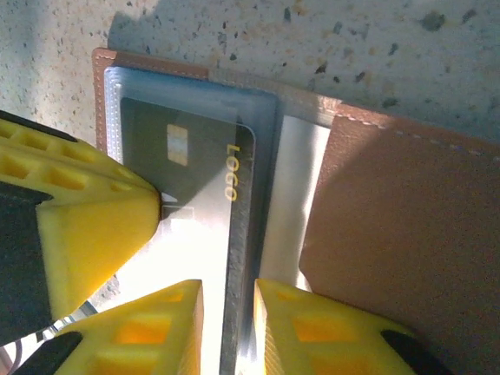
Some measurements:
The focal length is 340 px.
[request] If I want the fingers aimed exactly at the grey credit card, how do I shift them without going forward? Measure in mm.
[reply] left 10 millimeters, then up 34 millimeters
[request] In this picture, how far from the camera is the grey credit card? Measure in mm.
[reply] ~94 millimeters
